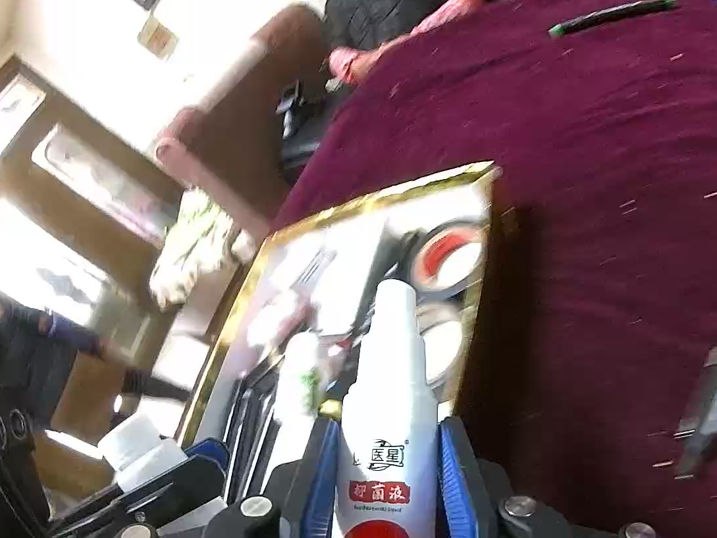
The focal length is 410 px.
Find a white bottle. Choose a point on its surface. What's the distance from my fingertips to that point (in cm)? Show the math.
Where the fingertips would meet: pixel (388, 440), depth ~ 12.9 cm
White bottle: pixel (388, 458), depth ~ 10.4 cm
Ahead = object depth - fingertip depth = 10.4 - 12.9 = -2.5 cm
Right of the fingertips ~ 0.0 cm
Down from the fingertips ~ -0.2 cm
Straight-line distance = sqrt(ahead**2 + right**2 + down**2) = sqrt((-2.5)**2 + 0.0**2 + (-0.2)**2) = 2.5 cm
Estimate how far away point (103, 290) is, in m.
2.450
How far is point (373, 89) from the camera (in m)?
0.498
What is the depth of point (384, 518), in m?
0.099
